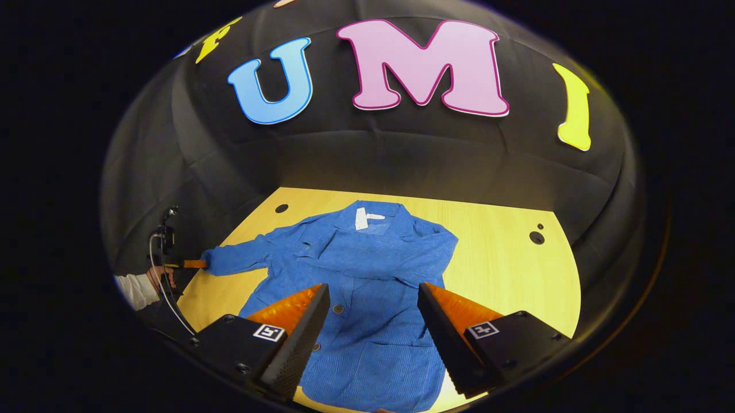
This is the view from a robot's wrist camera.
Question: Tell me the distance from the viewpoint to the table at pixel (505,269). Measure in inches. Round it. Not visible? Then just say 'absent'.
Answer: 13 inches

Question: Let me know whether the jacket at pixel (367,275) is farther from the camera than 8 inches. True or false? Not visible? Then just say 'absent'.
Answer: true

